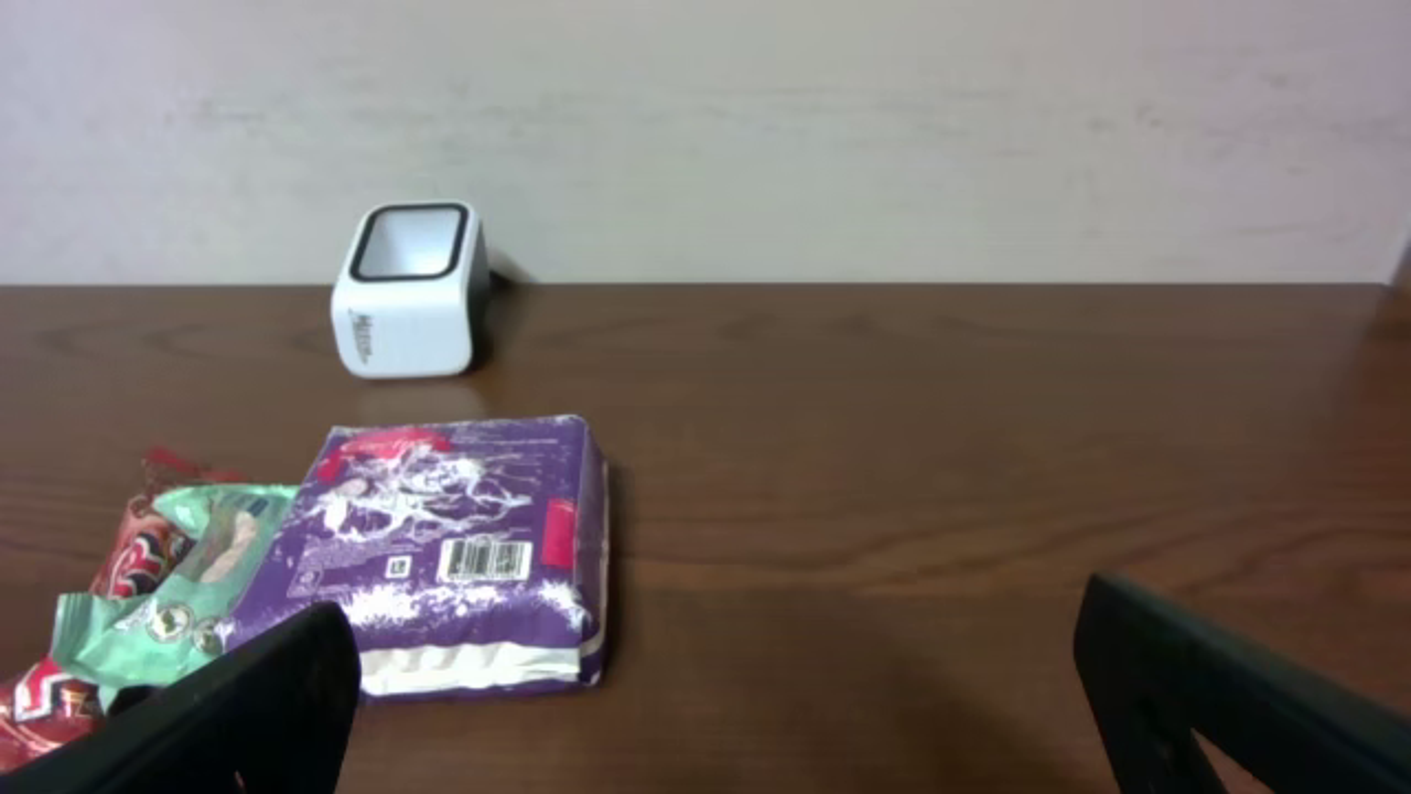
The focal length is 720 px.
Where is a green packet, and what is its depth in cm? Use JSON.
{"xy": [135, 640], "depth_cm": 24.8}
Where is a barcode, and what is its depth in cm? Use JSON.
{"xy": [477, 561], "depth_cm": 25.4}
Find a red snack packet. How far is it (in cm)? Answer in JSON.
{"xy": [51, 715], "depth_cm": 23.7}
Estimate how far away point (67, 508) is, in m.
0.371
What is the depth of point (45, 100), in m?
0.556
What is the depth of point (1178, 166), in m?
0.546
